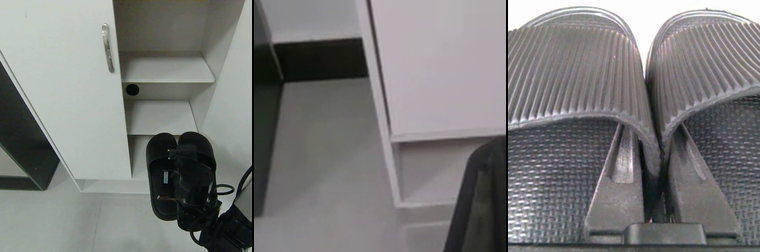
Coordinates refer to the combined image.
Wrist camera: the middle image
If I'm looking through this camera, how far away is point (261, 167)? Answer: 756 mm
Do you think point (326, 88) or point (410, 160) is closer to the camera? Answer: point (410, 160)
What's the camera depth reading for point (260, 210)? Answer: 730 mm
Is distance camera to point (384, 46) smaller than 1000 mm? Write 1 for yes and 0 for no. Answer: 1
Measure point (344, 137) to point (260, 210), straight line. Answer: 155 mm
Estimate the camera's range to point (344, 137). Answer: 808 mm
